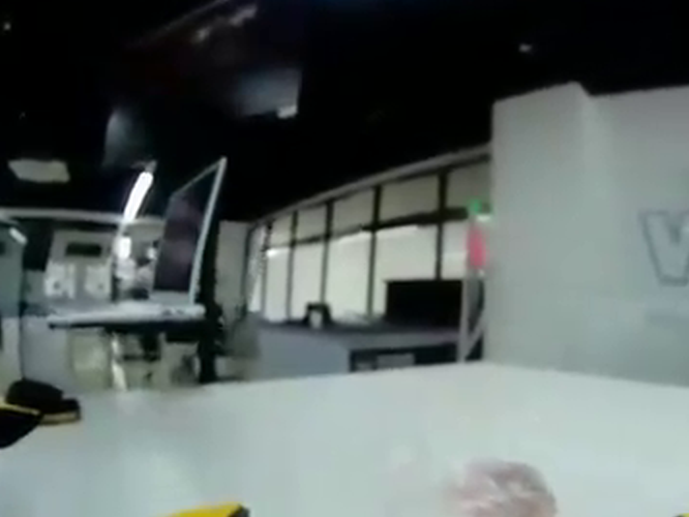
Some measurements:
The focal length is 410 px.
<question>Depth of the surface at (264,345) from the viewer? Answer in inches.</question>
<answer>Approx. 118.2 inches</answer>
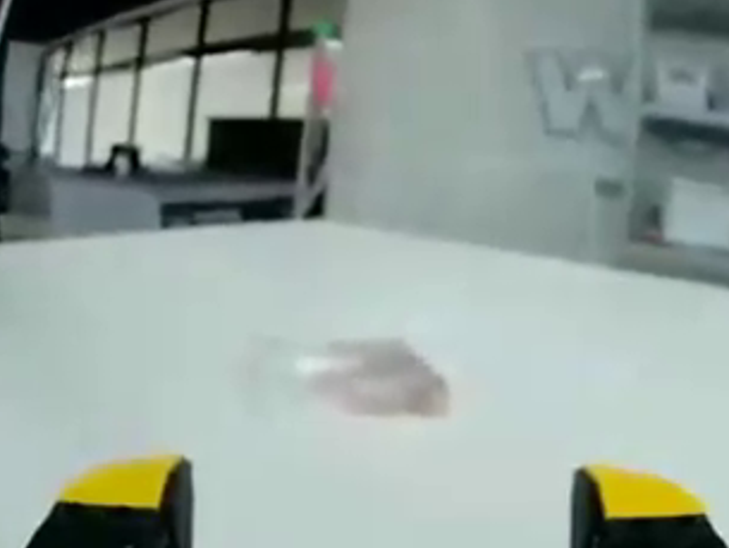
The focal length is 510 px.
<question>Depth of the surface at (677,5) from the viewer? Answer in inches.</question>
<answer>Approx. 67.0 inches</answer>
